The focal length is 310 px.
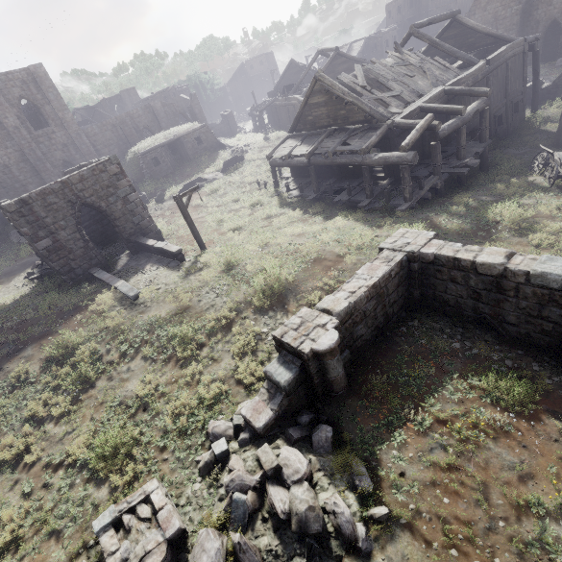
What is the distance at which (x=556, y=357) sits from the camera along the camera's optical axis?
26.3 ft

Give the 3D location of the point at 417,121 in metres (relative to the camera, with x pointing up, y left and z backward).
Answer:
(8.06, -6.89, -16.05)

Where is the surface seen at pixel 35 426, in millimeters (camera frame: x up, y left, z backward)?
(-4574, 7752, -9321)

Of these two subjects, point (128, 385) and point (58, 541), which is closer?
point (58, 541)

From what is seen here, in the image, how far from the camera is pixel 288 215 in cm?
1974

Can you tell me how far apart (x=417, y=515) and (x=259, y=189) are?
23.7 meters

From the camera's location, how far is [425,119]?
1527 cm

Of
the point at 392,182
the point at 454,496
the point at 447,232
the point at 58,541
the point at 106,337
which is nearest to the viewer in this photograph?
the point at 454,496

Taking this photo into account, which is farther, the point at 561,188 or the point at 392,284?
the point at 561,188

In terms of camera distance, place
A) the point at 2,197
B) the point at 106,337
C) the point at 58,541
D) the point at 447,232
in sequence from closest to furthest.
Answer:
1. the point at 58,541
2. the point at 106,337
3. the point at 447,232
4. the point at 2,197

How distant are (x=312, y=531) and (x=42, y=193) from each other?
18.1m

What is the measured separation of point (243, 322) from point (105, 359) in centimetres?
530

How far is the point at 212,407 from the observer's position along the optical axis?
8680 millimetres

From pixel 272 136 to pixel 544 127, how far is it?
964 inches

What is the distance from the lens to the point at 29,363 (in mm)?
11371

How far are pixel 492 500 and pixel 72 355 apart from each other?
43.6 ft

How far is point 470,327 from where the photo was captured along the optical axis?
9405mm

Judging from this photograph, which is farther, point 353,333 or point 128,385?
point 128,385

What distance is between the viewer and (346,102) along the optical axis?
18.1m

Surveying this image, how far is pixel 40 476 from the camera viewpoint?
784 centimetres

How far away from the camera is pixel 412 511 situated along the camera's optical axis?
5818 mm

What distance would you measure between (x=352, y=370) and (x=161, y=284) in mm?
9324

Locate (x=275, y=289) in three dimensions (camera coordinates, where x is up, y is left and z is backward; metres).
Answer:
(-0.36, 0.24, -12.39)
